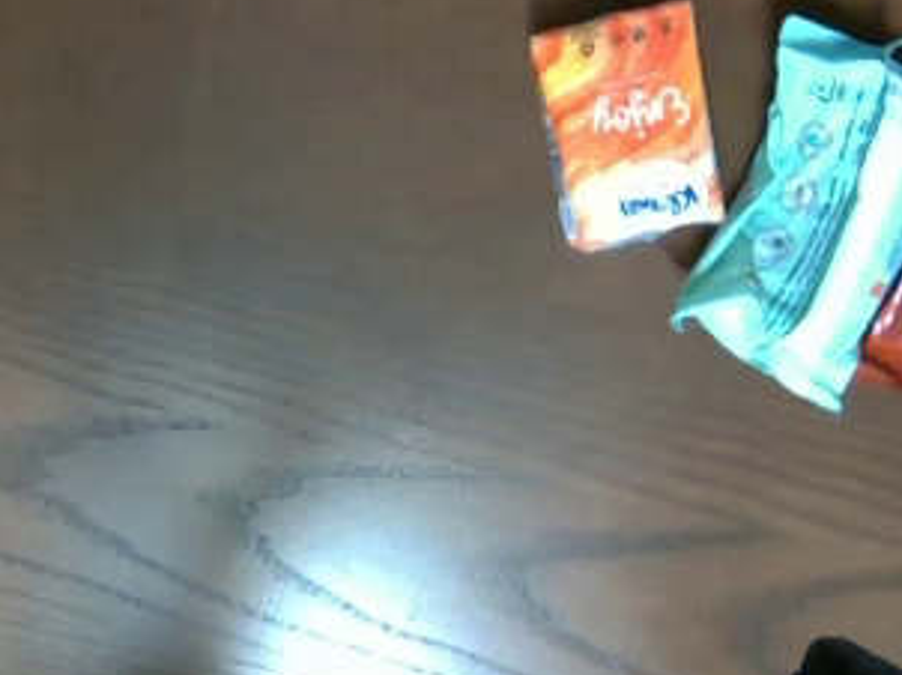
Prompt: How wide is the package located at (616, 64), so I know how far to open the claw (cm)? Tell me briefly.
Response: 5.0 cm wide.

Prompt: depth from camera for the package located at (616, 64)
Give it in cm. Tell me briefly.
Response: Estimated at 31.3 cm.

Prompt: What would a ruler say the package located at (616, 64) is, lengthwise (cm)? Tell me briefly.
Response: close to 7.3 cm

